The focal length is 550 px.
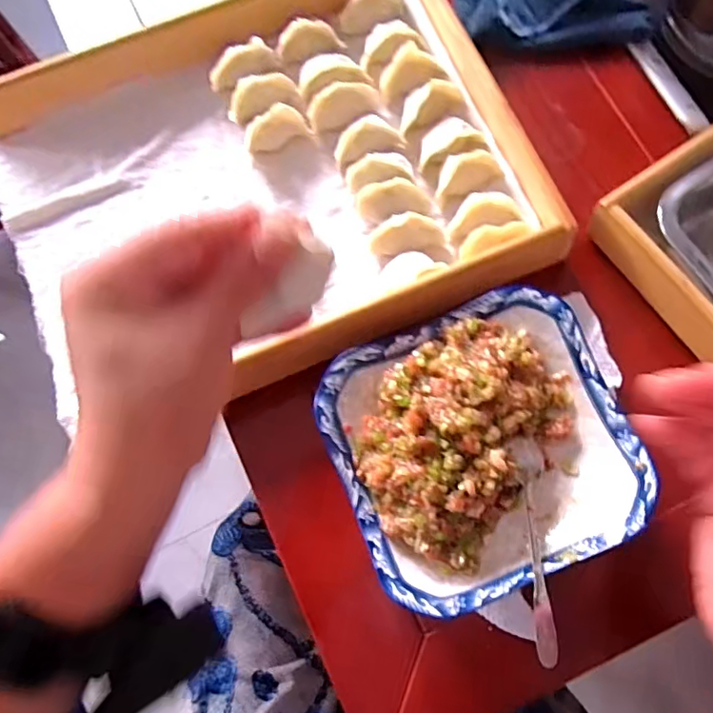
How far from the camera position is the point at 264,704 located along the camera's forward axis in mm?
423

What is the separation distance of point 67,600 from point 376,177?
13.62 inches

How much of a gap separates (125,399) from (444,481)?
0.583ft

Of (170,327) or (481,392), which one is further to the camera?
(481,392)

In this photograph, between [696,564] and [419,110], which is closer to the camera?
[696,564]

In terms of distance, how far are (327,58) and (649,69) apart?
268 millimetres

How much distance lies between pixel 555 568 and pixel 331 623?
0.15 meters

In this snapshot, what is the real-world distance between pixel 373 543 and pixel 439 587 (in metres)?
0.05

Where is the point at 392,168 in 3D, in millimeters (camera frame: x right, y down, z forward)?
(31, -136, 444)

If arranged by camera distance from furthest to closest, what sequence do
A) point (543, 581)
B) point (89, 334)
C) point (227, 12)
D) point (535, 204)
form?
point (227, 12)
point (535, 204)
point (543, 581)
point (89, 334)

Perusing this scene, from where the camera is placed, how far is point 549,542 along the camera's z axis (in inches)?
12.68

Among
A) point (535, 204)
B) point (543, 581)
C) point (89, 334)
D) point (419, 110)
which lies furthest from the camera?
point (419, 110)

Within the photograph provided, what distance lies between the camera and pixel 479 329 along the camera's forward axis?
0.37 m

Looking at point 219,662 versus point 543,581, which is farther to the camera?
point 219,662

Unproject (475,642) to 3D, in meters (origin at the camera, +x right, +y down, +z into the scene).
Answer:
(0.077, 0.187, 0.328)

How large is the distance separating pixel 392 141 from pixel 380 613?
355 millimetres

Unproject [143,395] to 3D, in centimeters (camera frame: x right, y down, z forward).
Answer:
(-7.8, 1.7, 22.0)

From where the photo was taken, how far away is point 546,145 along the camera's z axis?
46.0 centimetres

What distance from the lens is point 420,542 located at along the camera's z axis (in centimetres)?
31.9

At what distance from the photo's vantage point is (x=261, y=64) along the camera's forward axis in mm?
502

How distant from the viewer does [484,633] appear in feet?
1.08

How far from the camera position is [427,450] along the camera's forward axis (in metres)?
0.33

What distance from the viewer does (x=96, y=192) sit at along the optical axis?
0.50m
